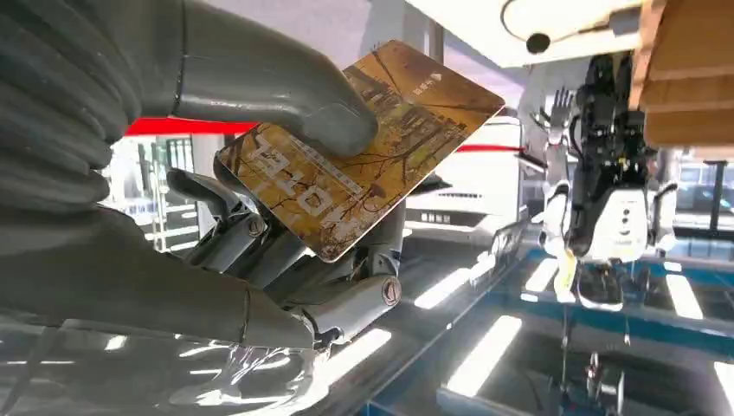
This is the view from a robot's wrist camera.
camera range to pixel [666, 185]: 191cm
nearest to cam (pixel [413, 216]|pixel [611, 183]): Pixel [611, 183]
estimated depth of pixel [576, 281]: 206cm
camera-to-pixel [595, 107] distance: 185cm
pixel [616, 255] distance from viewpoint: 188cm
